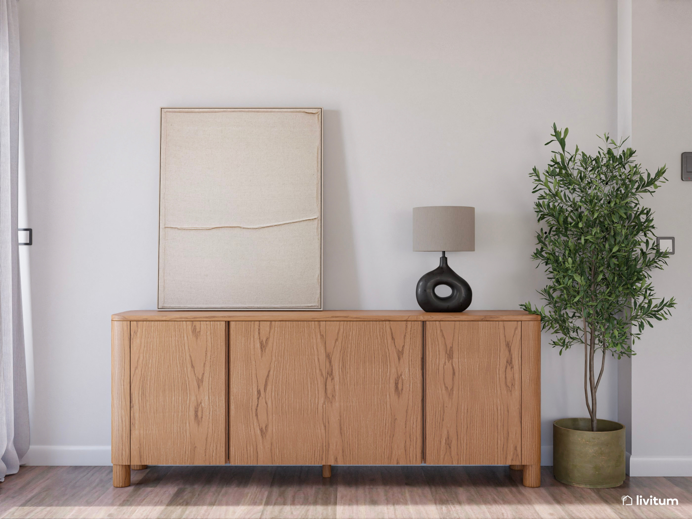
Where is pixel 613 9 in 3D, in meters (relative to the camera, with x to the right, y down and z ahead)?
(1.52, -1.43, 2.79)

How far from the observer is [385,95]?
280 centimetres

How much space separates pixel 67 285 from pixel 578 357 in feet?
9.66

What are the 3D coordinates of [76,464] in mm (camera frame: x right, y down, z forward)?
(-1525, 1162, 2766)

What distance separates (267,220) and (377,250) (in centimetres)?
64

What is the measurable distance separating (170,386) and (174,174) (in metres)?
1.14

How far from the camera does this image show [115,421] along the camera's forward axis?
2396 mm

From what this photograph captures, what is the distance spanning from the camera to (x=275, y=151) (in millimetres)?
2717

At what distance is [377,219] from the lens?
2.80 meters

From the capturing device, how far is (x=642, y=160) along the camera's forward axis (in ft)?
8.73

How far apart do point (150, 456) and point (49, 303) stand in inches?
43.2

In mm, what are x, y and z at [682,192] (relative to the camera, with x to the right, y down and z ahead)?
(1838, -368, 2670)

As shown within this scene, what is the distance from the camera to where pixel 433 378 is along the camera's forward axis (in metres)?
2.40

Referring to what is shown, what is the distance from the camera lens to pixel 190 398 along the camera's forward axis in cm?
240

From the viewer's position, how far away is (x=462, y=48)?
2797 millimetres

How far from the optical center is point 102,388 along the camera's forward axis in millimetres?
2793

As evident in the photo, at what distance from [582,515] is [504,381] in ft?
2.12

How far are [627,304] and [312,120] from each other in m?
1.97
